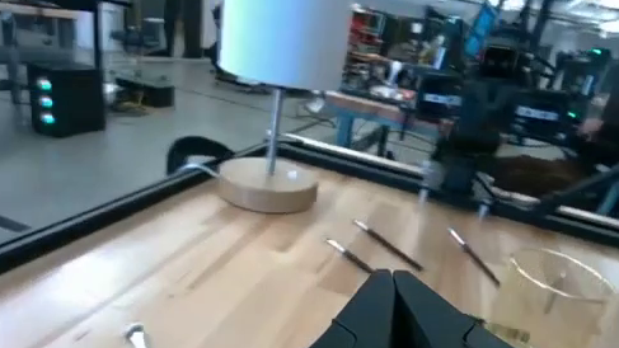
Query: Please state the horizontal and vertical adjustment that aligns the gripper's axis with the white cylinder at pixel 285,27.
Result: left: 3.8 inches and up: 4.0 inches
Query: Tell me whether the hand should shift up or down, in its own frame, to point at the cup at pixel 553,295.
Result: down
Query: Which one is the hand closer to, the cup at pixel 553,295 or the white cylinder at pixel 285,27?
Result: cup
